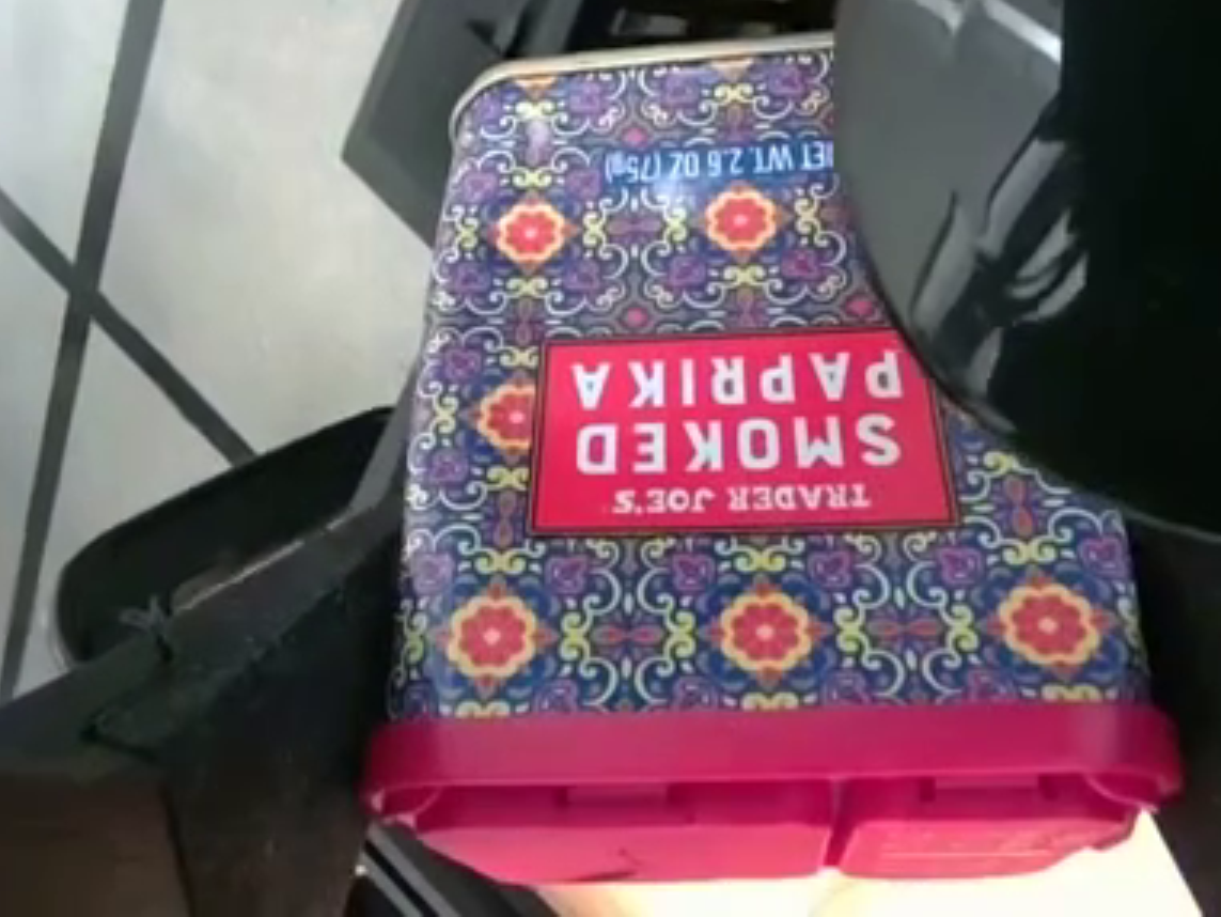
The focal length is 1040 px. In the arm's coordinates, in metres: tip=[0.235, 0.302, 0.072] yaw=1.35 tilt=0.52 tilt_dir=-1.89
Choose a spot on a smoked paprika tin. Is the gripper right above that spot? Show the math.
Smoked paprika tin: at (777, 453)
Where the gripper would land: (732, 531)
Gap right in the picture ≈ 0.009 m
Gap up in the picture ≈ 0.015 m
Picture right, in the arm's axes = (cos(yaw), sin(yaw)) = (cos(1.35), sin(1.35)) = (0.219, 0.976)
Picture up, in the arm's axes = (-sin(yaw), cos(yaw)) = (-0.976, 0.219)
Move = gap right * picture right + gap up * picture up = 0.009 * (0.219, 0.976) + 0.015 * (-0.976, 0.219) = (-0.013, 0.012) m
New position = tip + move = (0.235, 0.302) + (-0.013, 0.012) = (0.222, 0.314) m
Length of the move = sqrt((-0.013)^2 + 0.012^2) = 0.018 m
Lined up (within 0.02 m)? 0.018 < 0.02, so yes
